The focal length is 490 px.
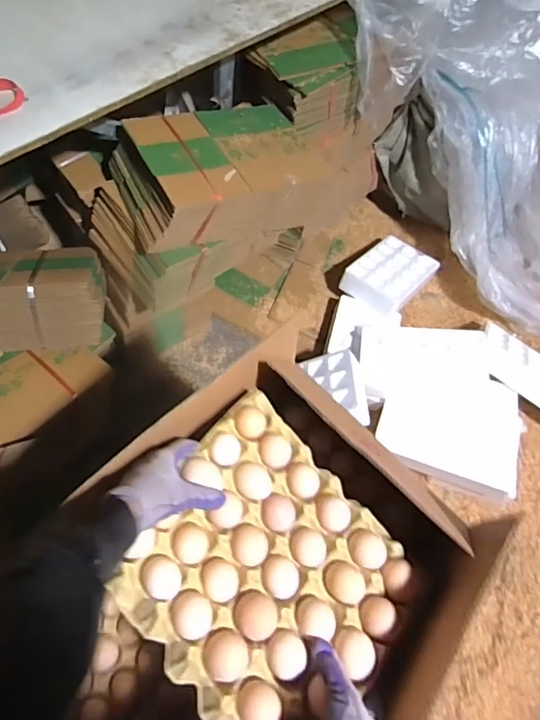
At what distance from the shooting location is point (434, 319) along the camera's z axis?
5.669 ft

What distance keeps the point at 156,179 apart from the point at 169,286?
272 mm

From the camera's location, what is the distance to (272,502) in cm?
63.8

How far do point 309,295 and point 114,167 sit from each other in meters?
0.822

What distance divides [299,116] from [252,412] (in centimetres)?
93.1

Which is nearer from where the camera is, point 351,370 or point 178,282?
point 178,282

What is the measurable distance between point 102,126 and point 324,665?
1038 mm

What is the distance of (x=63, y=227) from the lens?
157.3cm

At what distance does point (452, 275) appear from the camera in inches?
71.41

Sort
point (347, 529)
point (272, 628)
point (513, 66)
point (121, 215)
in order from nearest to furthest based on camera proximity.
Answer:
1. point (272, 628)
2. point (347, 529)
3. point (121, 215)
4. point (513, 66)

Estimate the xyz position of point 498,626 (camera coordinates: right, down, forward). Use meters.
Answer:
(0.506, 0.592, 1.344)

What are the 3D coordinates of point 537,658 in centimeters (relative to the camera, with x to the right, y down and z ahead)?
(57.9, 64.6, 133.2)

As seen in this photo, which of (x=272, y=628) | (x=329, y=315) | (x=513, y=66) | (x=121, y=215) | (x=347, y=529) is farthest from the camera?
(x=329, y=315)

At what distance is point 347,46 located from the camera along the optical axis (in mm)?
1250

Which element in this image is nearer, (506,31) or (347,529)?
(347,529)

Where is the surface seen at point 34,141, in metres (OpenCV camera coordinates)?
(-0.433, -0.401, 0.787)

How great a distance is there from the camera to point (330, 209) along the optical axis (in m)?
1.634

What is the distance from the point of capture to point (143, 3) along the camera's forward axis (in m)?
1.019

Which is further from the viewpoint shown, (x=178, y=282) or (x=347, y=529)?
(x=178, y=282)

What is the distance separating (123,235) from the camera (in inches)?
44.19

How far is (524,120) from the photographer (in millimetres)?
1416

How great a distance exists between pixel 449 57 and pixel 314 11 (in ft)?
1.167

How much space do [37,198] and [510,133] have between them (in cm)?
154.8
